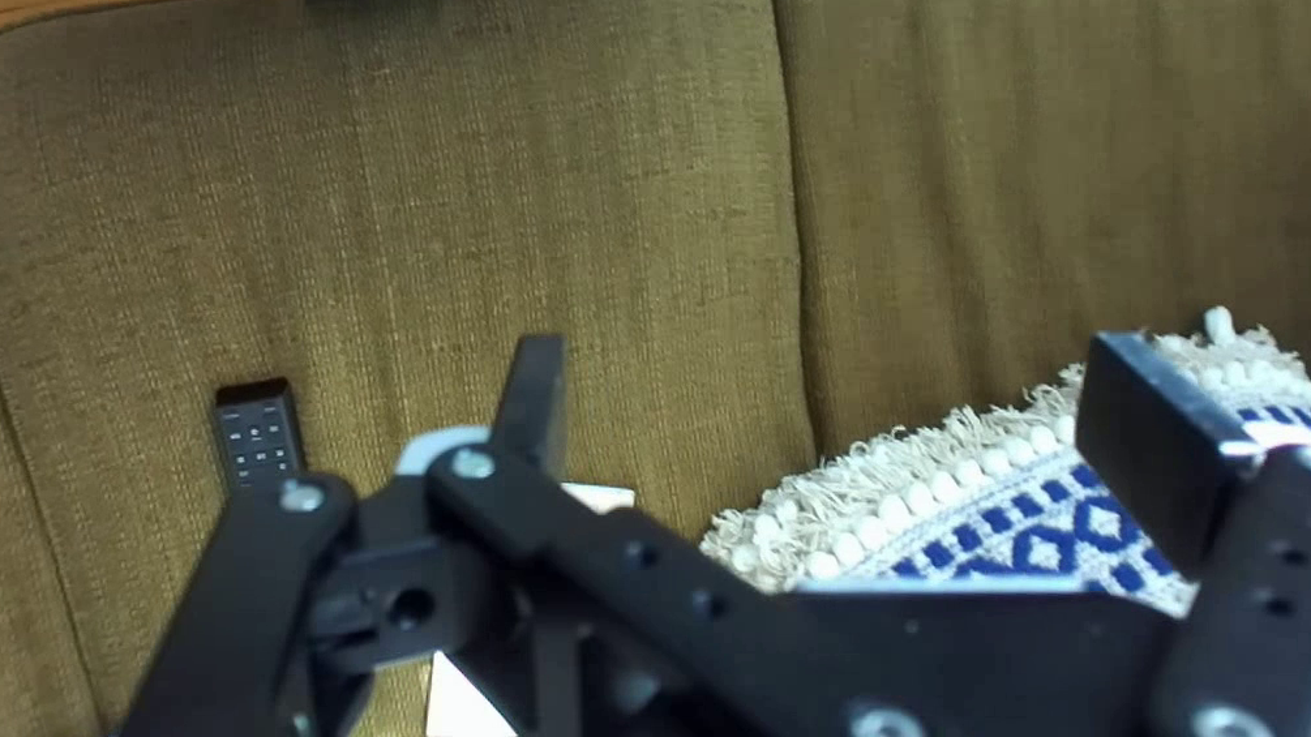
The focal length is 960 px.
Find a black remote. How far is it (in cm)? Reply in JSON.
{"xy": [256, 421], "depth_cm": 61.7}
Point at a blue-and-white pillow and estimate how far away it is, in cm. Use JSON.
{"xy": [969, 497], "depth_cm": 62.1}
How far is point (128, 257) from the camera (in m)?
0.608
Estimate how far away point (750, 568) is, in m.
0.639
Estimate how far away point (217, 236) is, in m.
0.609
